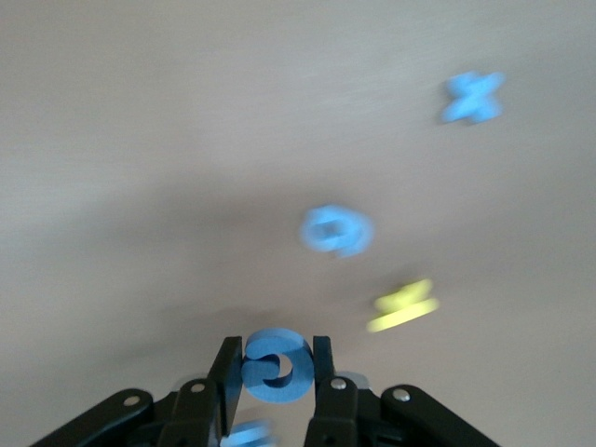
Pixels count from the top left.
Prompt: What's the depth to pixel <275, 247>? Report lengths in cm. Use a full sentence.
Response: The distance between the lens and pixel <275, 247> is 21.4cm.

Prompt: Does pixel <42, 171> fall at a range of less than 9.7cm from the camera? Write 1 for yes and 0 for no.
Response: 0

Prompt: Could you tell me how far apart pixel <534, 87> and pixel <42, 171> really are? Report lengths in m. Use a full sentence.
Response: Measured in 3D, the distance from pixel <534, 87> to pixel <42, 171> is 0.280m.

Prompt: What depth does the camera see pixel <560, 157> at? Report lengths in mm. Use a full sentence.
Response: The depth of pixel <560, 157> is 208mm.

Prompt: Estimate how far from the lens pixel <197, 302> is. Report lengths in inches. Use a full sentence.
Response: Relative to the camera, pixel <197, 302> sits at a depth of 8.6in.

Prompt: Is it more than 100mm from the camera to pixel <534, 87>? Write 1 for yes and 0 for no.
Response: 1

